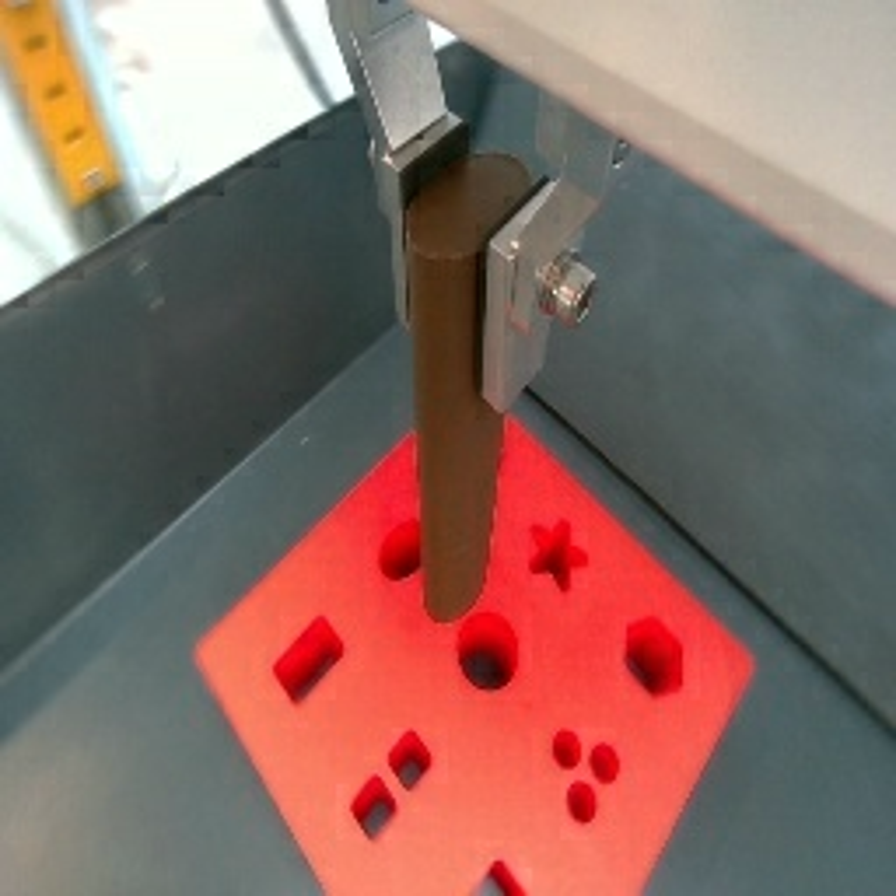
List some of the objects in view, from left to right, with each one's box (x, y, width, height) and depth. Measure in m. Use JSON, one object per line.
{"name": "yellow metal bar", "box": [0, 0, 119, 206], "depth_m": 0.307}
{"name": "red board with holes", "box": [196, 424, 556, 472], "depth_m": 0.294}

